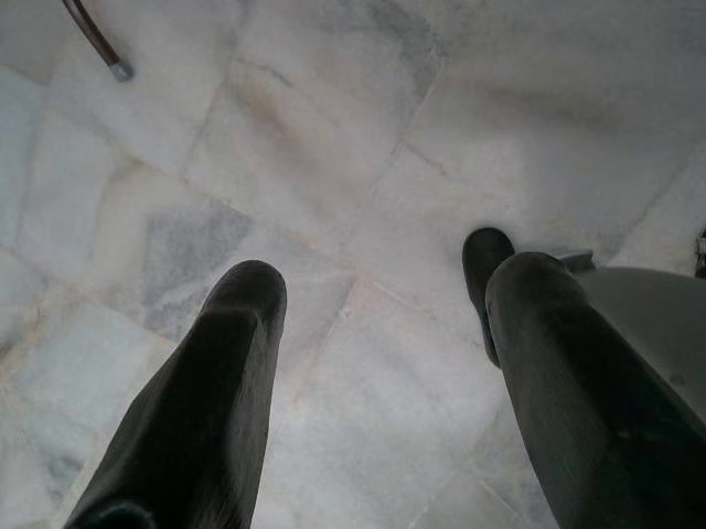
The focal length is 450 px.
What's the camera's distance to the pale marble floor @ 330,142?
Around 24.0 inches.

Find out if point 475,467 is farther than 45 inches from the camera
No.

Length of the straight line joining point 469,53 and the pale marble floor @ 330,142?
Around 8.3 inches.

